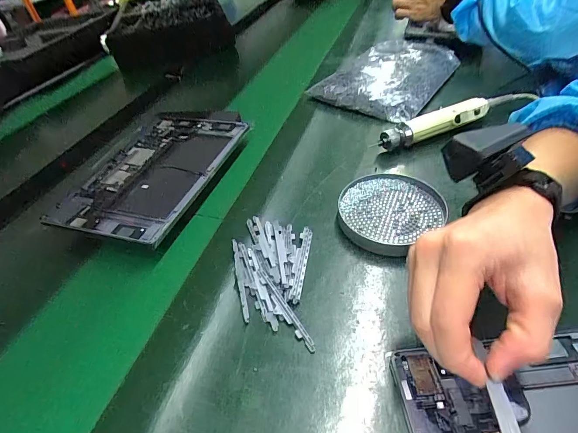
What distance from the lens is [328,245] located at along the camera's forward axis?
0.370 m

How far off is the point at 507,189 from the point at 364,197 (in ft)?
0.537

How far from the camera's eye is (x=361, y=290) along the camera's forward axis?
0.325 m

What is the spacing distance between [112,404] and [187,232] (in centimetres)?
18.8

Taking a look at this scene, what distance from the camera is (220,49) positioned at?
2.942 feet

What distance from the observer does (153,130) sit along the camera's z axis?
21.08 inches

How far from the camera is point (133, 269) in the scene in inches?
14.57

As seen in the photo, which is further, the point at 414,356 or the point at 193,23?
the point at 193,23

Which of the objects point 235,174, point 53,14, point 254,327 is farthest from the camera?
point 53,14

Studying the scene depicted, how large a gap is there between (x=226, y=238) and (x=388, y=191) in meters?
0.197

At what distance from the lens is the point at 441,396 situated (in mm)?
252

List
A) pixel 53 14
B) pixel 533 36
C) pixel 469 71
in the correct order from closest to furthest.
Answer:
pixel 533 36, pixel 469 71, pixel 53 14

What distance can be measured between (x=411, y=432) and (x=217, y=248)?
0.779ft

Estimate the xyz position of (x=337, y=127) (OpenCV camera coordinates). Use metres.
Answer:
(0.075, -0.138, 0.534)

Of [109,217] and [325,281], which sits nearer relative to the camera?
[325,281]

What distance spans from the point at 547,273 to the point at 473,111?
1.187ft

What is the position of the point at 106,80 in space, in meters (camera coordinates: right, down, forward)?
(-0.425, -0.316, 0.801)

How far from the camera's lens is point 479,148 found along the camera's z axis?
25.7 cm

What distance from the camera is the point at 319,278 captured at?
1.105 ft

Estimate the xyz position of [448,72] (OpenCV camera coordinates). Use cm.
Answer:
(30.6, -27.6, 66.0)

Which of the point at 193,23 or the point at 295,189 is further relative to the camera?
the point at 193,23

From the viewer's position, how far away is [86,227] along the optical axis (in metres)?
0.395

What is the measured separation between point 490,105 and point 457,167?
0.321 metres
